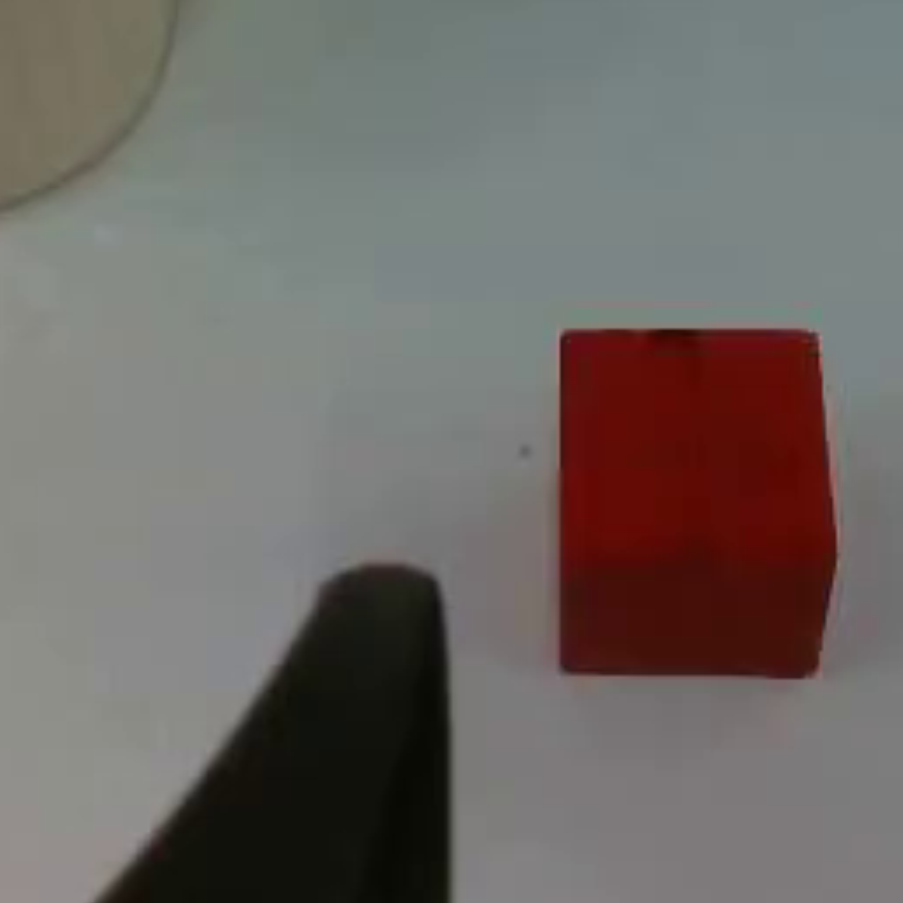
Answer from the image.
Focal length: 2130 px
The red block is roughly 1.9 inches across.
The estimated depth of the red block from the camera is 14.9 inches.
